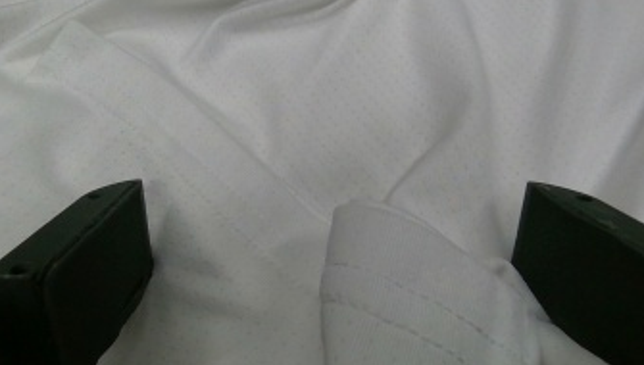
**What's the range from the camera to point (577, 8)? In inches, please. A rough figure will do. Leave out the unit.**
6

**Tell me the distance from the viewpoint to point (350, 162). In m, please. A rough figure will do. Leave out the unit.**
0.12

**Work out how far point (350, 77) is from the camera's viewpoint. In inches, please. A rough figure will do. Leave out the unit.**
5

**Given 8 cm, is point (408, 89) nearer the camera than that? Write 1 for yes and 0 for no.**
0

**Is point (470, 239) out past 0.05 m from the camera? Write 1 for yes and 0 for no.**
1

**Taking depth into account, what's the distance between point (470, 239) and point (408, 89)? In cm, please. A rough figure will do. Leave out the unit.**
6

